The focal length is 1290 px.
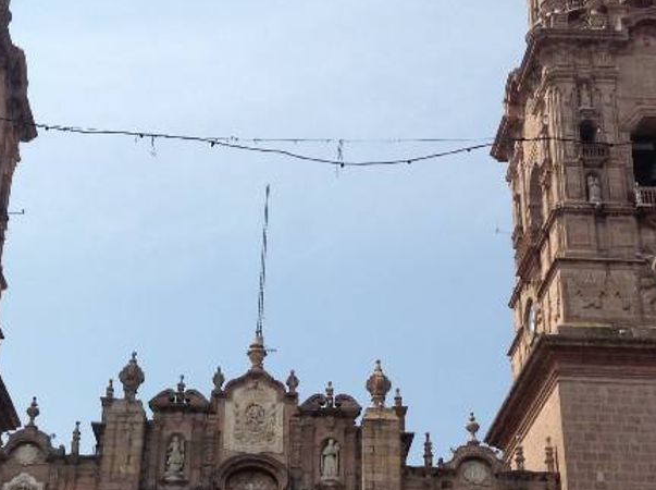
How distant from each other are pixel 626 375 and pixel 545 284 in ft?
11.1

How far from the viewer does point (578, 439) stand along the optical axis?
25.5 metres

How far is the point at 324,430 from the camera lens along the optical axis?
87.3 feet

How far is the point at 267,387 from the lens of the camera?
88.4 ft

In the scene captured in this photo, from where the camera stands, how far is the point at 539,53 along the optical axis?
1228 inches

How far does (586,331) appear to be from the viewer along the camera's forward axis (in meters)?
26.7

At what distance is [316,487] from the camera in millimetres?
25898

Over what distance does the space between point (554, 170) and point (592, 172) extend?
3.04 feet

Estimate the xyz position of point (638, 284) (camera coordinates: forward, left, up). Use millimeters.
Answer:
(27624, -6597, -850)

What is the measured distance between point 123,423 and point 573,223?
418 inches

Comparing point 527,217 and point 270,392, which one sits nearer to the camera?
point 270,392

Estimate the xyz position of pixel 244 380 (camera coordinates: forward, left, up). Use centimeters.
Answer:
(2696, 176, -285)

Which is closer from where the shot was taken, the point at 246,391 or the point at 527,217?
the point at 246,391

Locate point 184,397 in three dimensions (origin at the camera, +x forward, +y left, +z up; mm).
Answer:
(26614, 2990, -3181)

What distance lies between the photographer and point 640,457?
1002 inches

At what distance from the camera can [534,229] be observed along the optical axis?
3096 centimetres

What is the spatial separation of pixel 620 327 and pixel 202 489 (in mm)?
9267

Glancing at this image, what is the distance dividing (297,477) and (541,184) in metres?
9.99

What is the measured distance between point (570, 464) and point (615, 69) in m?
10.3

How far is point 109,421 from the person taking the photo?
26040 millimetres
